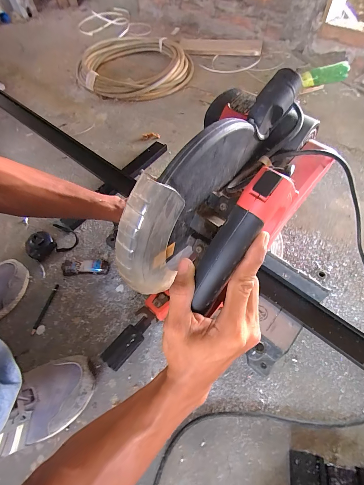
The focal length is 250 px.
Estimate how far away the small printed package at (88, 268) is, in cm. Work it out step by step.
Opposite edges: (61, 268), (110, 267)
Actual span ≈ 11.2 cm
Span in pixels = sqrt((110 - 61)^2 + (268 - 267)^2) = 49 px
Distance = focal length * actual span / span in pixels = 250 * 11.2 / 49 = 57.1 cm
